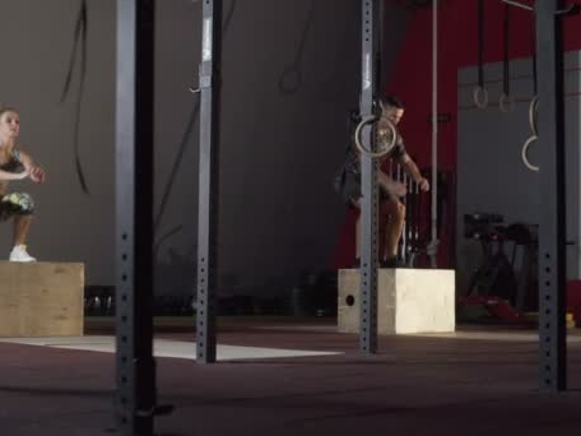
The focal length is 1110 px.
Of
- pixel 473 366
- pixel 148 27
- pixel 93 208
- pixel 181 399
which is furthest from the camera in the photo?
pixel 93 208

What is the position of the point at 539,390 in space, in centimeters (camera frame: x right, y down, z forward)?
(73, 51, 326)

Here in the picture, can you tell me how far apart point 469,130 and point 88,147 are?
140 inches

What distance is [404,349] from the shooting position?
5088 millimetres

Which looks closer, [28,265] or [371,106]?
[371,106]

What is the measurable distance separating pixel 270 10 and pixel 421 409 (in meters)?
7.39

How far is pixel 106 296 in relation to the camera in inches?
353

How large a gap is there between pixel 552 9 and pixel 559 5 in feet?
0.10

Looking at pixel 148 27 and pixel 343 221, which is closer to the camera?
pixel 148 27

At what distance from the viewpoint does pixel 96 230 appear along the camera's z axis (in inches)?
349

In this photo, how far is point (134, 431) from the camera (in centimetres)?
228

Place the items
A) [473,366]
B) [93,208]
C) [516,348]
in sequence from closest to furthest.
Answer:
[473,366], [516,348], [93,208]

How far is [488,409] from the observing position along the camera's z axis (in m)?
2.75

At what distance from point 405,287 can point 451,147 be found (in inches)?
145

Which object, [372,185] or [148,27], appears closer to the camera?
[148,27]

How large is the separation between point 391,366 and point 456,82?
6.48m

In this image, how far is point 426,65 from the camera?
10.5 meters

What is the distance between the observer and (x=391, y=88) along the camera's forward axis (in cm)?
1083

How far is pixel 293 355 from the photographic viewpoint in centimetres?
466

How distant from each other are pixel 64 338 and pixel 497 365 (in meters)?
2.56

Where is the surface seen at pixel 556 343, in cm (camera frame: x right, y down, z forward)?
(79, 37, 329)

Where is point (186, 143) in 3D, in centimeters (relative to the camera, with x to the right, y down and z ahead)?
(-88, -63, 936)

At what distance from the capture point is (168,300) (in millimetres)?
9462
